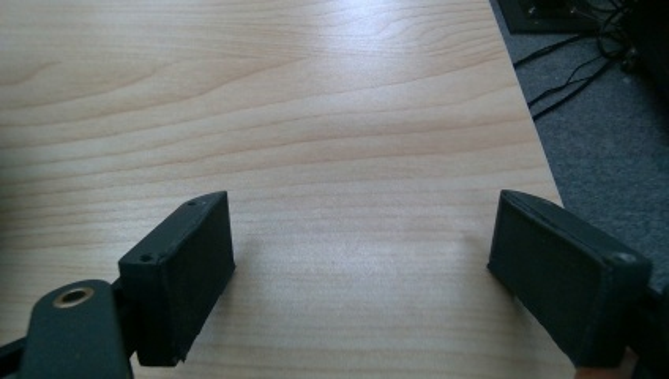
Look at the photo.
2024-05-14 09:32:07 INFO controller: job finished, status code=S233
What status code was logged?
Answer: The logged status code was S233.
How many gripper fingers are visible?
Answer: Two fingers.
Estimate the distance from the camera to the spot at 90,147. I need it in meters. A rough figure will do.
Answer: Approx. 0.13 metres.
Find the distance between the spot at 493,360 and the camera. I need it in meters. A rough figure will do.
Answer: Approx. 0.09 metres.
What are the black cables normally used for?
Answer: They are normally used to carry power or signals between devices.
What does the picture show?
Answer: Two dark gripper fingers are held open over a bare, light wood-grain tabletop, with a grey floor and black cables beyond its edge.
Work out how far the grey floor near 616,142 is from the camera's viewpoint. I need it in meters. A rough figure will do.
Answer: Approx. 0.96 metres.
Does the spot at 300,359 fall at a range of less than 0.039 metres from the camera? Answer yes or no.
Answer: No.
